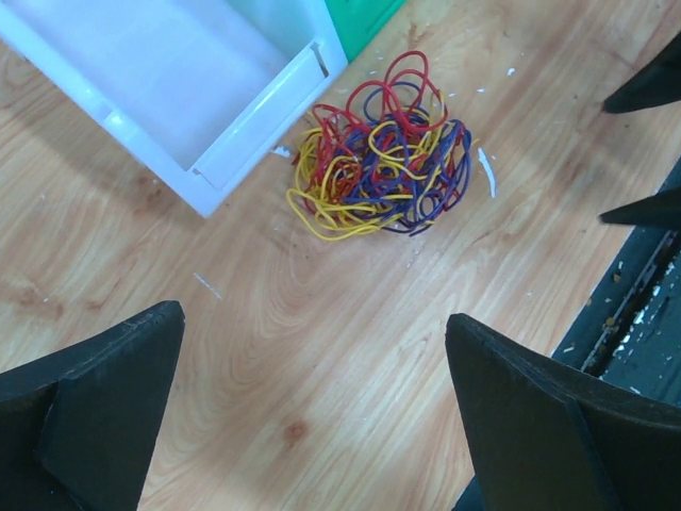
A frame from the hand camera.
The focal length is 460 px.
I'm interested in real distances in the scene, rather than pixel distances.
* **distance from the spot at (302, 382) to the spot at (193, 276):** 3.7 in
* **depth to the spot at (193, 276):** 10.7 in
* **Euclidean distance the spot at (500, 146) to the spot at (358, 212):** 4.6 in
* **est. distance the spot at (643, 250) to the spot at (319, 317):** 9.5 in
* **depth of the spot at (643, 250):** 13.4 in
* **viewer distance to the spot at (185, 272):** 10.6 in
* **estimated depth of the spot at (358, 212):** 10.7 in
